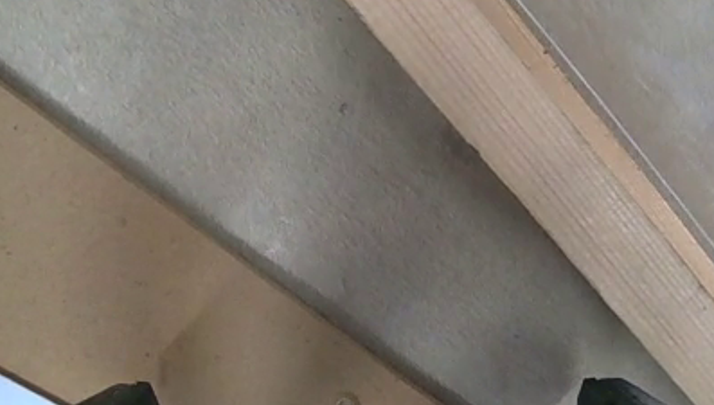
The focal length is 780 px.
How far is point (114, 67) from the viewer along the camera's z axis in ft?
0.481

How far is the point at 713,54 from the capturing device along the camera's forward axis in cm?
13.7

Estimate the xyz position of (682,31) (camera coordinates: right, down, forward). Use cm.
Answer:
(5.8, -3.0, 13.6)

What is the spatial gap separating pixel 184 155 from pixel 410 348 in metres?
0.059

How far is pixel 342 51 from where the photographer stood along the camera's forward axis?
14.3 cm

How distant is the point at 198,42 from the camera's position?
144 mm

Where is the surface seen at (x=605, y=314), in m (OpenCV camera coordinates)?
(0.050, 0.023, 0.152)

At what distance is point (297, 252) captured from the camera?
15.3 cm

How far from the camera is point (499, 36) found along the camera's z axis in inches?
5.09

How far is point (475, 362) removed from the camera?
0.156 m

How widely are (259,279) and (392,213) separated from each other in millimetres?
29

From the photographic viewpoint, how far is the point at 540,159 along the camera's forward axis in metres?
0.134

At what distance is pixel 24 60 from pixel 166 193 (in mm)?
34

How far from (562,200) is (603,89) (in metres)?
0.023

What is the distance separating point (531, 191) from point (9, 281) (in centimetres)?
10.3

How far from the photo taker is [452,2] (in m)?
0.128

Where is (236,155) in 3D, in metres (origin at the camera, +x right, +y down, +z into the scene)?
(-0.022, -0.008, 0.149)

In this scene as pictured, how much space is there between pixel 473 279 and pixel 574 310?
2.1 cm
